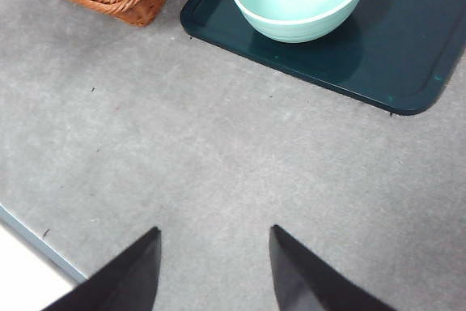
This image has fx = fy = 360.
tray position in the image = column 401, row 55
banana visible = no
